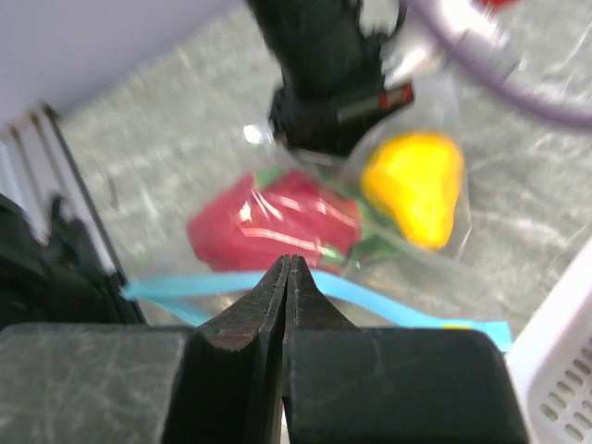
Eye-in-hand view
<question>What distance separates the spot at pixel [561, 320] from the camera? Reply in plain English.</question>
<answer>Looks like 167 millimeters.</answer>
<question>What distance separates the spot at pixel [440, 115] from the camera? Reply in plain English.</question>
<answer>Looks like 350 millimeters.</answer>
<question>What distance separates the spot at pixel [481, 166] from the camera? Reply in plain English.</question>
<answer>Looks like 319 millimeters.</answer>
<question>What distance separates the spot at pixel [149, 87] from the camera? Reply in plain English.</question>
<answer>Looks like 452 millimeters.</answer>
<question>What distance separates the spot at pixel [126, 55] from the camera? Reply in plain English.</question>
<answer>Looks like 479 millimeters.</answer>
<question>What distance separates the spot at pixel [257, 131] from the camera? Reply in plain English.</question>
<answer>Looks like 387 millimeters.</answer>
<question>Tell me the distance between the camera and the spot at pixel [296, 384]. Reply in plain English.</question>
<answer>It's 30 millimeters away.</answer>
